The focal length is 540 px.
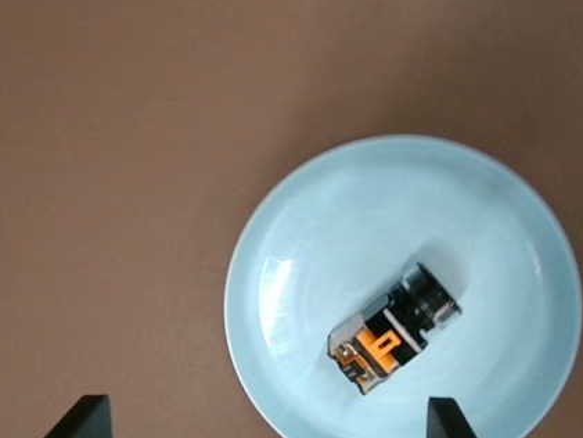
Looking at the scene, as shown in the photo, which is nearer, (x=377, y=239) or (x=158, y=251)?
(x=377, y=239)

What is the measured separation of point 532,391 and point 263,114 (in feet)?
0.68

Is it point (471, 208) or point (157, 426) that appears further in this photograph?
point (157, 426)

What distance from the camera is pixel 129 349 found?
31.7cm

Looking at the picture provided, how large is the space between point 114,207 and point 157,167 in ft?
0.11

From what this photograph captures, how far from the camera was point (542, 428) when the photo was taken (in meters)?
0.30

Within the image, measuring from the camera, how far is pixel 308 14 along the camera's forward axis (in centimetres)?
28.7

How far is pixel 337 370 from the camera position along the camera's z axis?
29.7 cm

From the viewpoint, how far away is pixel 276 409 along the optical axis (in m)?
0.30

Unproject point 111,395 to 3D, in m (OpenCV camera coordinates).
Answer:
(-0.108, 0.106, 0.321)

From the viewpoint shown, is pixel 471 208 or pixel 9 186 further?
pixel 9 186

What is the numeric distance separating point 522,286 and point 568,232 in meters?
0.04

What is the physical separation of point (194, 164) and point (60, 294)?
11.3 cm

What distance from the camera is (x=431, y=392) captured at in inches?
11.56

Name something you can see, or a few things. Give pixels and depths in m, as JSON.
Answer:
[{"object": "plate", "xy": [479, 218], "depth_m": 0.280}, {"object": "switch", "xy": [396, 337], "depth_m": 0.263}]

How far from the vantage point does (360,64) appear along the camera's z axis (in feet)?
0.94

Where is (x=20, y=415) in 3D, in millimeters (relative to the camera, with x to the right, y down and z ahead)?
(-166, 120, 329)

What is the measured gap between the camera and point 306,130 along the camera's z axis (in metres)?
0.29
